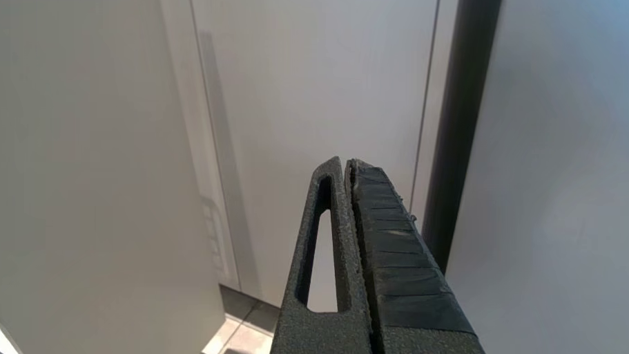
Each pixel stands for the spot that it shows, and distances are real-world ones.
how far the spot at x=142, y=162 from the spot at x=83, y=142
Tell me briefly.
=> 89 mm
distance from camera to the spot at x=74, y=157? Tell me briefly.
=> Close to 450 mm.
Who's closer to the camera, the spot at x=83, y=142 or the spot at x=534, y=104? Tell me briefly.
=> the spot at x=534, y=104
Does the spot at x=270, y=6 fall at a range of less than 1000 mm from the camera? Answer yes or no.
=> yes
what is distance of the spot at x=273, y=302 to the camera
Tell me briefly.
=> Roughly 840 mm.
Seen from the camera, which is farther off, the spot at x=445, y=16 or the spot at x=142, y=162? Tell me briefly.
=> Farther: the spot at x=142, y=162
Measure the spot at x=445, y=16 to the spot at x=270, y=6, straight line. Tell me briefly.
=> I'd say 197 mm.
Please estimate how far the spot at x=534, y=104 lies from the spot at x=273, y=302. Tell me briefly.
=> I get 615 mm.
